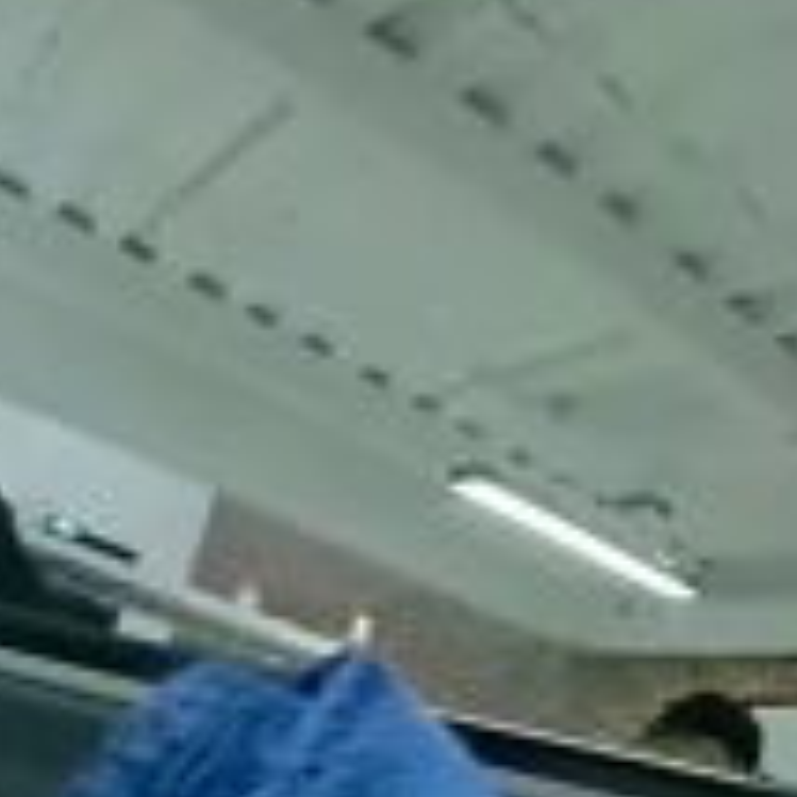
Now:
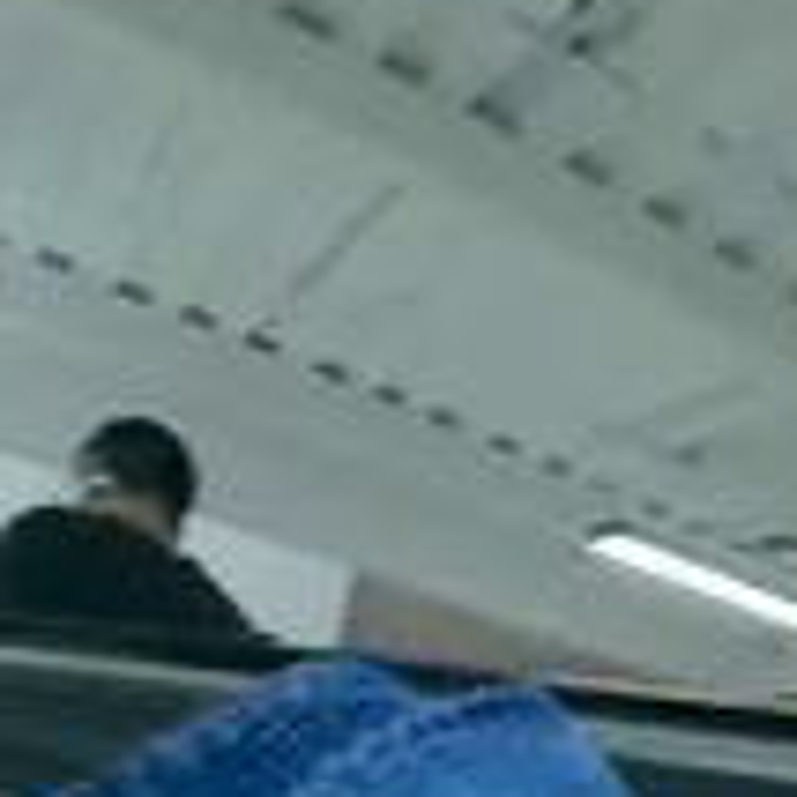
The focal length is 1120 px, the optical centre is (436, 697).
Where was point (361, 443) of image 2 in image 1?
[230, 361]
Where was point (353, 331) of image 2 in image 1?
[231, 246]
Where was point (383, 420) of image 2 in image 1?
[254, 341]
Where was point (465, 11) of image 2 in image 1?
out of view
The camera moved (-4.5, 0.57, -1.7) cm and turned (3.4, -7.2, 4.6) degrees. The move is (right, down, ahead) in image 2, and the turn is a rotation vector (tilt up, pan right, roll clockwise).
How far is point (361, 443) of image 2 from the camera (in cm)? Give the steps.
Match in image 1: (230, 361)
Lens distortion: too large to triangulate
Estimated depth ≈ 406.5 cm
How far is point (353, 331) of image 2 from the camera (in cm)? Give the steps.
Match in image 1: (231, 246)
Lens distortion: too large to triangulate
Estimated depth ≈ 363.2 cm
